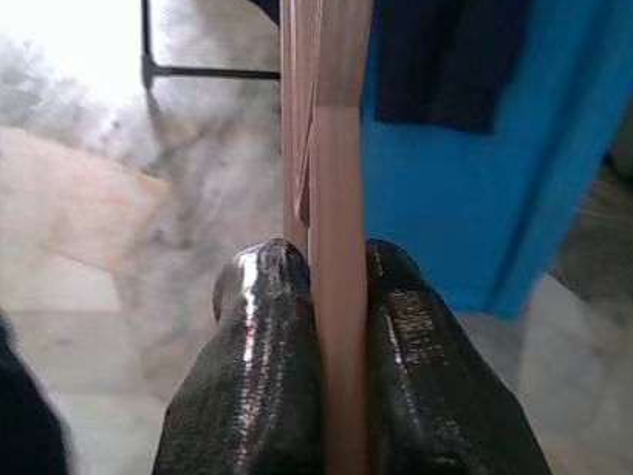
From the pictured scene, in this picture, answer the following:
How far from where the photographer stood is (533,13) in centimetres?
60.3

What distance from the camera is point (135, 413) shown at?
77.0 cm

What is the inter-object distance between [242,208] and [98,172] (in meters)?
0.242

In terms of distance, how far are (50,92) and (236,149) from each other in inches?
14.13

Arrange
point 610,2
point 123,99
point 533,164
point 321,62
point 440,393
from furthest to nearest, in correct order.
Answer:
point 123,99 > point 533,164 > point 610,2 > point 321,62 > point 440,393

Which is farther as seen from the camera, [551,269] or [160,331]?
[551,269]

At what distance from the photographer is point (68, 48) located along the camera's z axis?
118.6 centimetres

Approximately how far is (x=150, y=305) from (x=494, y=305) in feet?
1.559

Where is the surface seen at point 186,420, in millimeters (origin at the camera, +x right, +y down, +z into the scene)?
(-13, 18, 61)

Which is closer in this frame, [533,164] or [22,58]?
[533,164]

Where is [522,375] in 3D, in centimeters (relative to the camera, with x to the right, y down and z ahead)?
(27.9, 19.0, 88.1)

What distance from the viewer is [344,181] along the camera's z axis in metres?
0.080

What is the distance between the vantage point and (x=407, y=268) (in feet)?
0.259

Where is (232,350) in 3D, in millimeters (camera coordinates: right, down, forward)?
(-9, 12, 66)

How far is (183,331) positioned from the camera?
0.844 m

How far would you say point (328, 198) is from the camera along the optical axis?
78 millimetres

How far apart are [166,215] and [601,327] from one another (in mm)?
670

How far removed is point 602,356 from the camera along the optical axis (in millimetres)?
925

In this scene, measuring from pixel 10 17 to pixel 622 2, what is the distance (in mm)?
1111

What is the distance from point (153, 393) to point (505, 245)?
489 millimetres

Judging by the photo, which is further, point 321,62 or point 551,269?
point 551,269

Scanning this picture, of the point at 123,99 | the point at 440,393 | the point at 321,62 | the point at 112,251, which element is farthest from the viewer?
the point at 123,99

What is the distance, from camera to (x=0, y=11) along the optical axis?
1231mm
